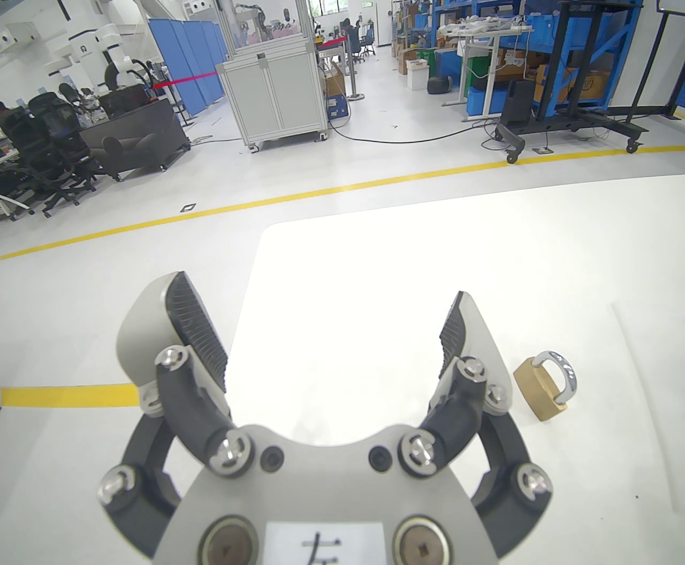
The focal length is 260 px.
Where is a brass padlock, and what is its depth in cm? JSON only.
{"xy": [541, 393], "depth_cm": 20.0}
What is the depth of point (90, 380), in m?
1.155
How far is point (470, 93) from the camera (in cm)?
255.3
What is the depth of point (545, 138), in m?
1.994
